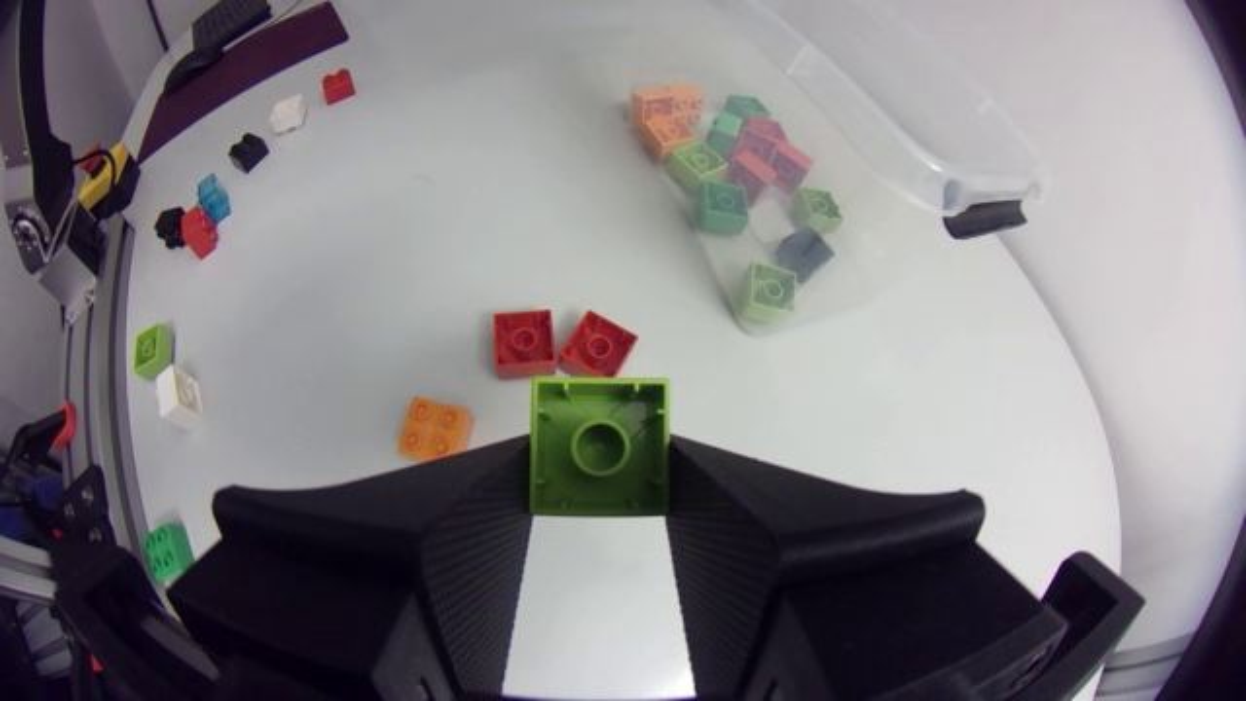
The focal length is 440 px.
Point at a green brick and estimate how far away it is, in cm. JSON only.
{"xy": [598, 415], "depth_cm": 10.0}
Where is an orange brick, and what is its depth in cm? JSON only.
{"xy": [435, 435], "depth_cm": 20.5}
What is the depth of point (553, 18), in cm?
45.8
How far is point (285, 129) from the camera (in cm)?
31.7
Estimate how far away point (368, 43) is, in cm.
40.9
